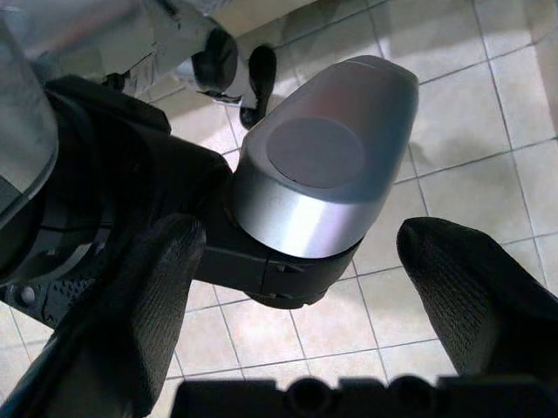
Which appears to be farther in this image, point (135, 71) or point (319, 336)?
point (319, 336)

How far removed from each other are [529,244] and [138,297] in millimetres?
855

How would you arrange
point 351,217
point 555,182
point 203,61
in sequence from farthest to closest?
point 555,182 → point 203,61 → point 351,217

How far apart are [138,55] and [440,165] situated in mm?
638

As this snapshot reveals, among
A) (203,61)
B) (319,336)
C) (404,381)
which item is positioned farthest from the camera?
(319,336)

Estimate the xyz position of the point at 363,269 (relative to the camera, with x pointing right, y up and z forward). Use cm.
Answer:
(19.3, -14.7, 81.0)

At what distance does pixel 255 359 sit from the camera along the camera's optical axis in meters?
0.909

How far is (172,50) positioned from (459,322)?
14.29 inches

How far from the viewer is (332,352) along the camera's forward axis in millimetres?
866

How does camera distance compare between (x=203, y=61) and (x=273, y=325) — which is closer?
(x=203, y=61)

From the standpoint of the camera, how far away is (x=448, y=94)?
70.6cm

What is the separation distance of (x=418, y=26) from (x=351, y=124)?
25.62 inches

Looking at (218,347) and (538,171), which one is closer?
(538,171)

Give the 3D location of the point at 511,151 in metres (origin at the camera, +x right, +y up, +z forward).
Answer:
(0.463, 0.109, 0.697)

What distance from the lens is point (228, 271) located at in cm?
17.2

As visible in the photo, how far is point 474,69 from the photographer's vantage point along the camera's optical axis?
0.684 meters

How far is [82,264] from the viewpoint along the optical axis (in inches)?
5.76

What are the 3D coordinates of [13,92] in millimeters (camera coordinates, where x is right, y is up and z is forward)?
(-86, 36, 112)

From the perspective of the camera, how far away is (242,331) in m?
0.905

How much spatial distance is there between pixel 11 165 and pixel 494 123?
794 mm

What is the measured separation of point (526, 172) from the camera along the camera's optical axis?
0.698m

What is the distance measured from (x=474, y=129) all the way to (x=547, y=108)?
128 millimetres

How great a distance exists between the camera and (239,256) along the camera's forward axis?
0.164 m
